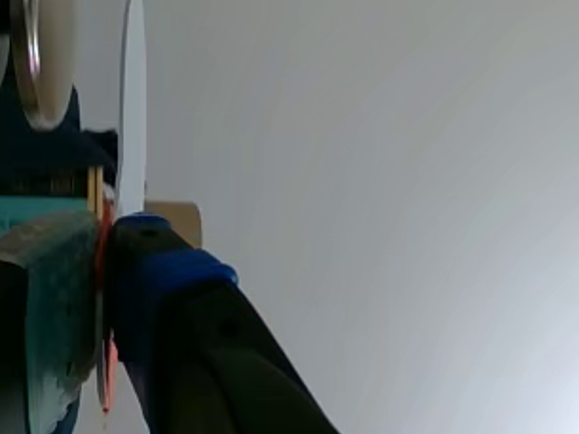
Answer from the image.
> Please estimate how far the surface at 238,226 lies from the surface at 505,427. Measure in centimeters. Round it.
Around 72 centimeters
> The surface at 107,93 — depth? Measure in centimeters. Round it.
Around 104 centimeters
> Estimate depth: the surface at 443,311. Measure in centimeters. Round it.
Around 134 centimeters
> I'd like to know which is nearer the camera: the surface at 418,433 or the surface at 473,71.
The surface at 473,71
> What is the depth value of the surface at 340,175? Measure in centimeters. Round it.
Around 116 centimeters
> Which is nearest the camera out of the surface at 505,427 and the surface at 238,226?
The surface at 238,226
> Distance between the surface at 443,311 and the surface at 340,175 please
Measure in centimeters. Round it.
Around 34 centimeters
